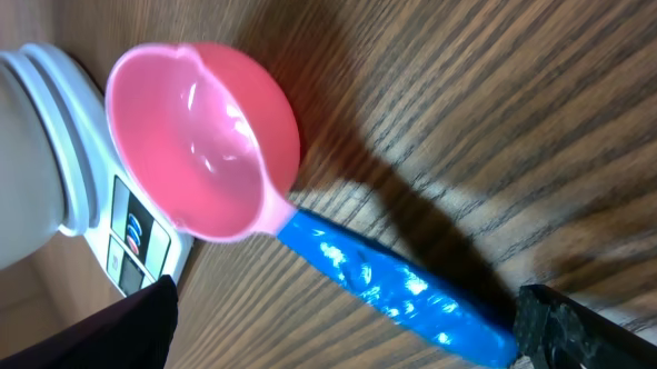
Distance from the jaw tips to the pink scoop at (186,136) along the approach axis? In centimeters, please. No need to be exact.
7
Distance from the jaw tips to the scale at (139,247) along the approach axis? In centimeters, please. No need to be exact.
12
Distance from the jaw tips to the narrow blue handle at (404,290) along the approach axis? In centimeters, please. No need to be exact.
1
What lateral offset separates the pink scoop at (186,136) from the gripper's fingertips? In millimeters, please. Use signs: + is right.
-67
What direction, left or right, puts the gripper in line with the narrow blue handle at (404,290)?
right
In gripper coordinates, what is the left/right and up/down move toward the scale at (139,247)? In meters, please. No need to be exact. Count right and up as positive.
(-0.14, -0.08)
